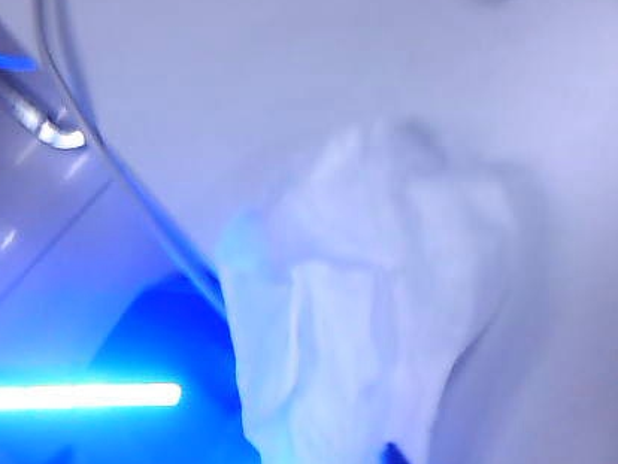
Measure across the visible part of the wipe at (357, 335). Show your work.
True size: about 6.8 cm
Edge pixels: (219, 275), (448, 375)
Size in pixels = sqrt((448 - 219)^2 + (375 - 275)^2) = 250 px
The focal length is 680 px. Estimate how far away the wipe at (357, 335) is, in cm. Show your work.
Depth = focal length * true size / size in pixels = 680 * 6.8 / 250 = 18.5 cm
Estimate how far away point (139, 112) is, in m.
0.26
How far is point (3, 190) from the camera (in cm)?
118.2
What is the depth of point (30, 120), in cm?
118.9
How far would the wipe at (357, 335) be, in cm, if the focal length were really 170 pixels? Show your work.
Depth = focal length * true size / size in pixels = 170 * 6.8 / 250 = 4.6 cm
